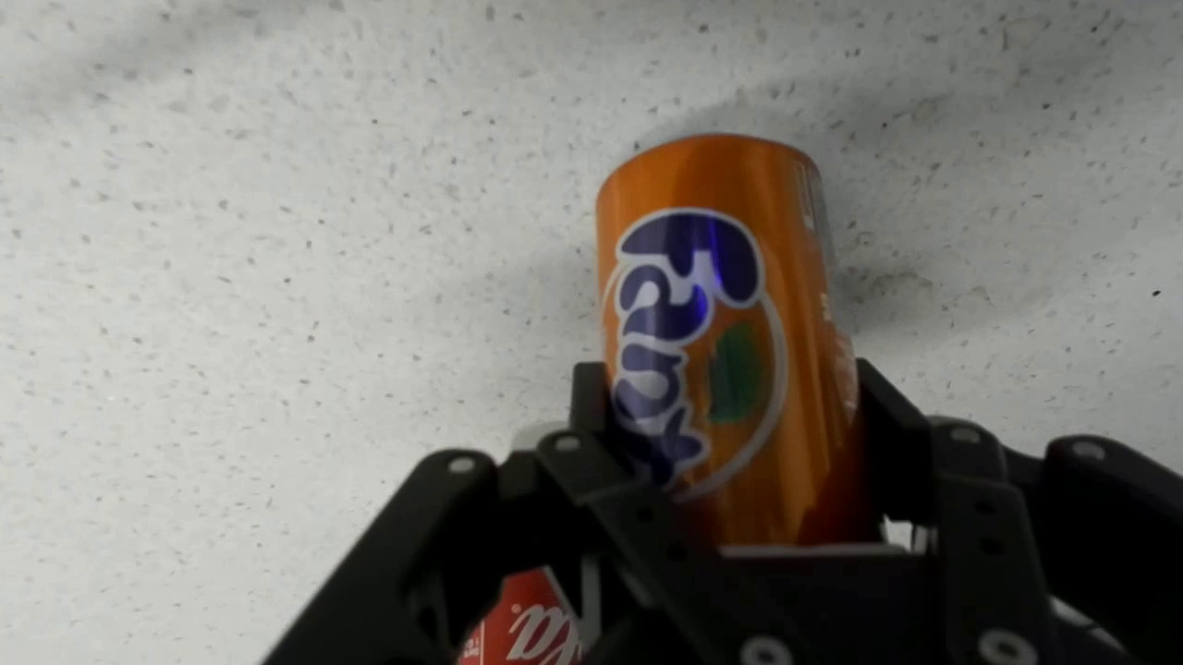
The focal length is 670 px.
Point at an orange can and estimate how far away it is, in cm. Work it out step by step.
Position in the image: (728, 358)
Opposite edges: (606, 363), (839, 330)
Span in pixels = sqrt((839 - 606)^2 + (363 - 330)^2) = 235 px
Actual span: about 5.0 cm
Depth = focal length * actual span / span in pixels = 670 * 5.0 / 235 = 14.3 cm
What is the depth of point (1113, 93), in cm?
18.9
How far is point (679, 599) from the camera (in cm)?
7.8
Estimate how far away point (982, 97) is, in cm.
18.6
